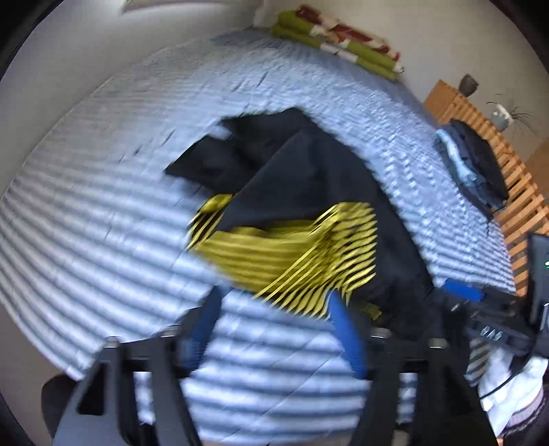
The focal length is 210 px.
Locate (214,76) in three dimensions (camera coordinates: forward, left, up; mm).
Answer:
(369, 144, 361)

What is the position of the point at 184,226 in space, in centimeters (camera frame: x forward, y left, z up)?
(19.8, 9.2, 0.8)

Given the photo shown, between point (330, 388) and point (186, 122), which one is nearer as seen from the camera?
point (330, 388)

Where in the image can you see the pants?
(309, 165)

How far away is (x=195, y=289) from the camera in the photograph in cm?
17.3

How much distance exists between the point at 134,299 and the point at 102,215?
0.350ft

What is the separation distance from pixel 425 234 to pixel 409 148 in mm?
277

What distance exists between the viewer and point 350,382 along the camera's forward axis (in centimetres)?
16.2

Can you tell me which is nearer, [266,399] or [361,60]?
[266,399]

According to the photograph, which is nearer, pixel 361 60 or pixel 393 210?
pixel 393 210

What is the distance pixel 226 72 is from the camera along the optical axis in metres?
0.392

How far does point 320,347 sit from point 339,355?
0.023 metres

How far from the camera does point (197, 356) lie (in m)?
0.065

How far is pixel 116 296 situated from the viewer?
0.146 meters

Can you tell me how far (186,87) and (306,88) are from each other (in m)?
0.290

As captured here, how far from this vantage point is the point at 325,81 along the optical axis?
1.679 feet

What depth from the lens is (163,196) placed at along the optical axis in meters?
0.206

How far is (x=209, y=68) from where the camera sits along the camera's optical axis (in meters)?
0.389
